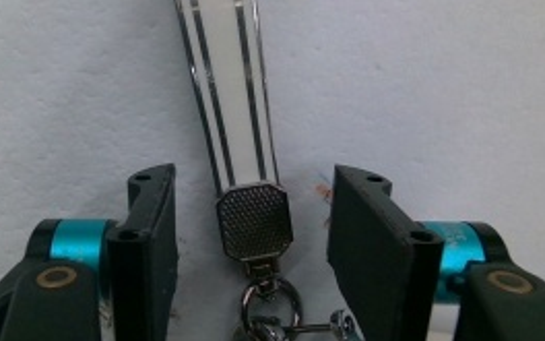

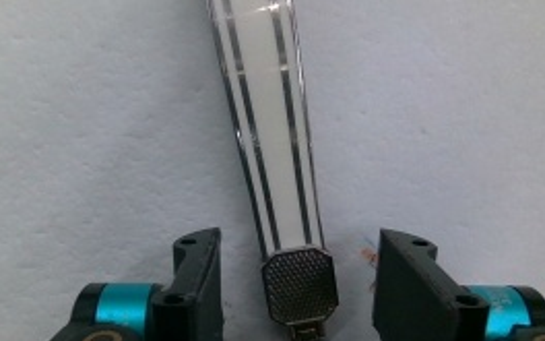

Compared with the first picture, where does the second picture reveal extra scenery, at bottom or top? top
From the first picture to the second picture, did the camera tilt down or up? up
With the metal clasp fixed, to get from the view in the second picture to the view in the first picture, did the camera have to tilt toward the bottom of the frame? yes
